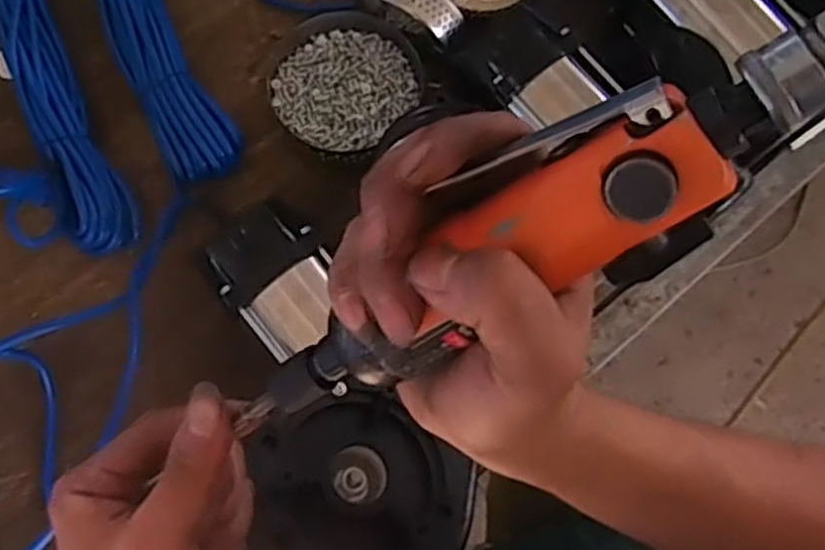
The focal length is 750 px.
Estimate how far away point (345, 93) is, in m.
0.657
